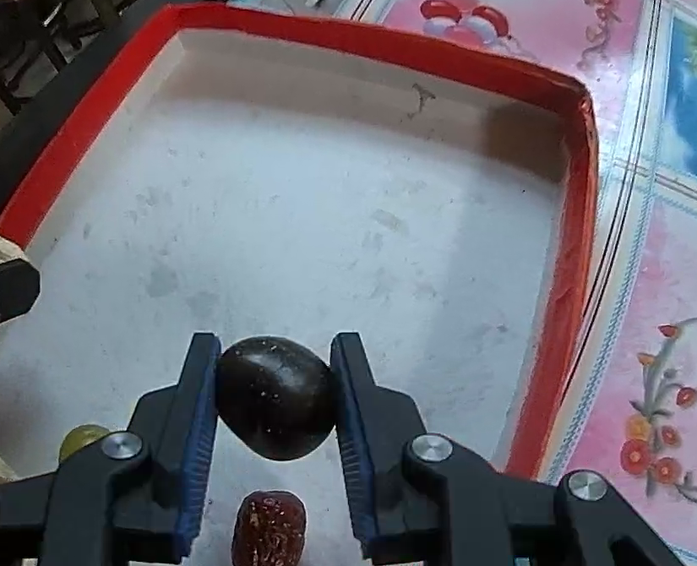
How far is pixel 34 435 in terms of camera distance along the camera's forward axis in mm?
164

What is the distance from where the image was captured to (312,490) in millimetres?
153

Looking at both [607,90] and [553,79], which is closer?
[553,79]

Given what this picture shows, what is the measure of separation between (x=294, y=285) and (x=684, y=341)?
0.148 metres

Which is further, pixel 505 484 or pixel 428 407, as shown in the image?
pixel 428 407

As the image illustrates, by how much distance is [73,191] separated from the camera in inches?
7.99

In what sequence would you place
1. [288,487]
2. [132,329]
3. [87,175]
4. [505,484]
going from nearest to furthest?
1. [505,484]
2. [288,487]
3. [132,329]
4. [87,175]

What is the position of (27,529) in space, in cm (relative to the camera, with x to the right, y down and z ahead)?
(-4.6, 4.0, 6.2)

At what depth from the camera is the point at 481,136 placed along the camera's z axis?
0.206 m

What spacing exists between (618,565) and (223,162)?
0.198 meters

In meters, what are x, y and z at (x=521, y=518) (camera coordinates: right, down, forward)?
(0.029, 0.038, 0.075)

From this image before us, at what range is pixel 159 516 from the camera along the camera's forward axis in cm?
7.0

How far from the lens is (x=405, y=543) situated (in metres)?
0.073

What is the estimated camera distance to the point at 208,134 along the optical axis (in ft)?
0.711

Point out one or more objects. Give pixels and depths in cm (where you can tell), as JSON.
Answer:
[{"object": "red date", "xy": [268, 536], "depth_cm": 13.3}, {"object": "dark plum", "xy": [276, 396], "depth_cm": 10.5}, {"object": "green grape", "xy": [84, 437]}]

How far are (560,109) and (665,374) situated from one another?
4.35 inches

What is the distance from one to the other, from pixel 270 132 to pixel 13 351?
0.145 metres

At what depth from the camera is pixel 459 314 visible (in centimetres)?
17.5
